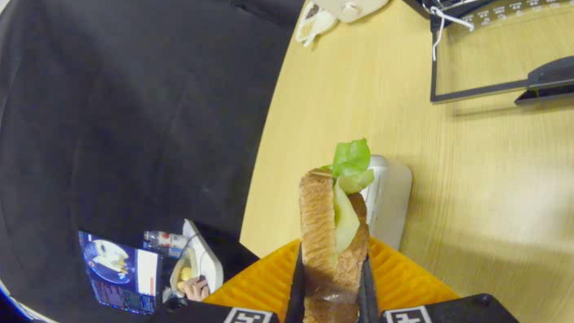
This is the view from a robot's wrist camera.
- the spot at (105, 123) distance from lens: 0.737m
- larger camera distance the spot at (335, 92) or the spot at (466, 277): the spot at (335, 92)
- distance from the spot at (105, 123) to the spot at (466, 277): 0.986m
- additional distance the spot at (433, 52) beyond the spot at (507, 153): 0.073m
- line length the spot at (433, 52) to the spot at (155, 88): 0.799m
